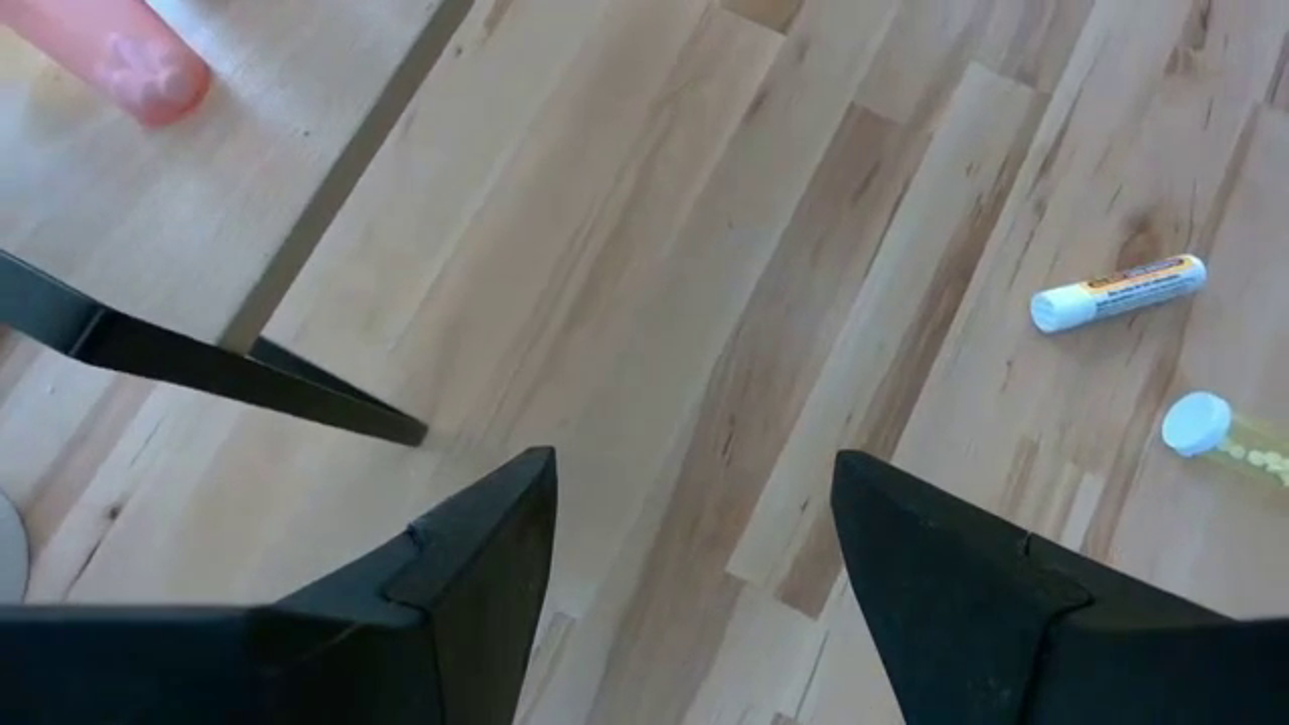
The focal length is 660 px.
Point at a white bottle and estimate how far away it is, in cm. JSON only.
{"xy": [1072, 305], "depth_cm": 28.1}
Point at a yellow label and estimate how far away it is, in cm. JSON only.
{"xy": [1175, 264], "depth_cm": 28.4}
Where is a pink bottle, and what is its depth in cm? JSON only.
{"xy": [109, 39], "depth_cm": 14.6}
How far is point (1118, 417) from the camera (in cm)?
28.7
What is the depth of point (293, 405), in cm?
18.4
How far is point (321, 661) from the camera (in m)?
0.041
